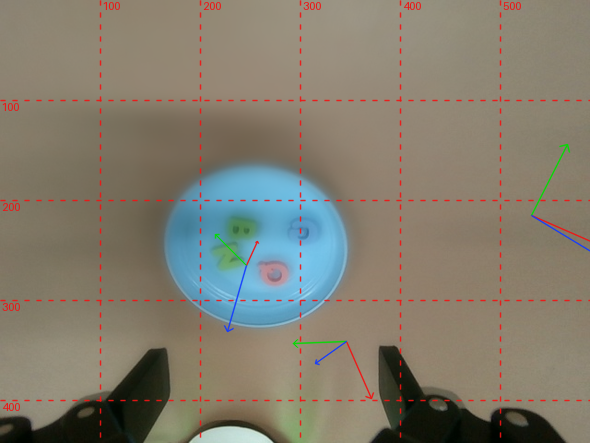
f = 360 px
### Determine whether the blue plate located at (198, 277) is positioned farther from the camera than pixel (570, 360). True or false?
False.

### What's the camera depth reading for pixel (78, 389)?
Approximately 0.494 m.

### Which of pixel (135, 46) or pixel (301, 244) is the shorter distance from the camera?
Pixel (135, 46).

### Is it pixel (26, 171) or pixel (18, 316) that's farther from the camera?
Pixel (18, 316).

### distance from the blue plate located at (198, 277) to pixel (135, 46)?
Approximately 0.246 m.

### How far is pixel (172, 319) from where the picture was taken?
Approximately 0.449 m.

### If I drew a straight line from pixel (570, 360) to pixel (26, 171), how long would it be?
Approximately 0.716 m.

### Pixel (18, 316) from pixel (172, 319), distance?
Approximately 0.191 m.

